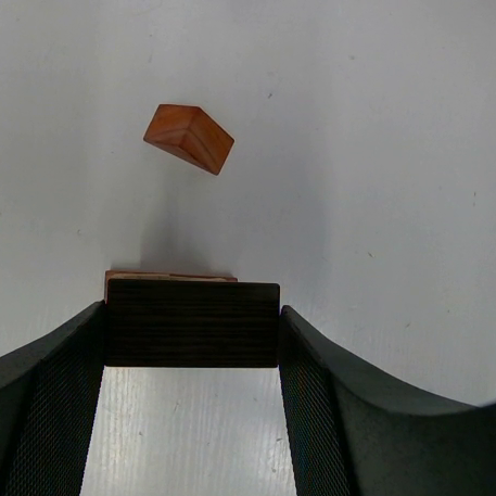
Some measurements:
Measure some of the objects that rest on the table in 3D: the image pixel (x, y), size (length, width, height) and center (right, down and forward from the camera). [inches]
1. brown wooden triangular block: [187, 132]; [2.3, 1.3, 1.1]; [-1.6, -3.0, 11.4] in

